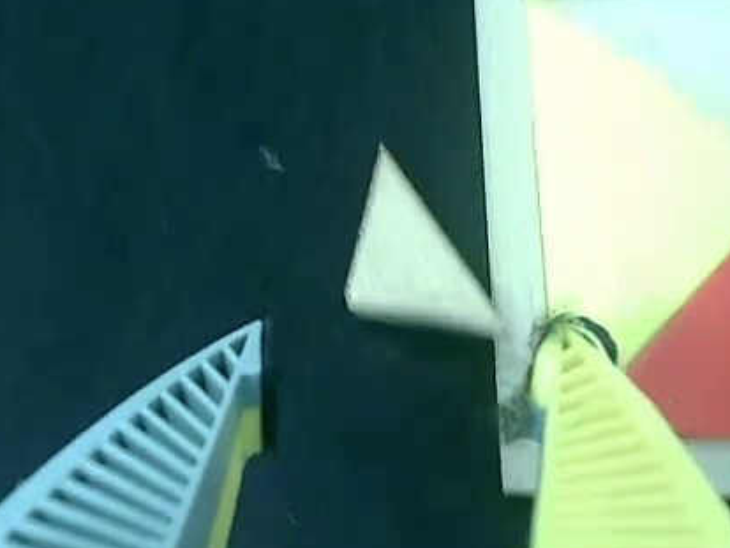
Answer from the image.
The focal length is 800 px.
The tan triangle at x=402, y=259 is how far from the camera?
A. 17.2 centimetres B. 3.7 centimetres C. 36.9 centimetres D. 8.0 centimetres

A. 17.2 centimetres

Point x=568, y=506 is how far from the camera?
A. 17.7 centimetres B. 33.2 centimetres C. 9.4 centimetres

C. 9.4 centimetres

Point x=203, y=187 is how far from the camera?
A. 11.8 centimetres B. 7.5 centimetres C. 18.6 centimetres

C. 18.6 centimetres

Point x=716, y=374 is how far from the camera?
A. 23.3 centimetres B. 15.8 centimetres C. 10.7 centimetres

B. 15.8 centimetres

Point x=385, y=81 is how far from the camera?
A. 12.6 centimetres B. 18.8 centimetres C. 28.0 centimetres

B. 18.8 centimetres

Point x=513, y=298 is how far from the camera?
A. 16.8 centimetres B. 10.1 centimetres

A. 16.8 centimetres

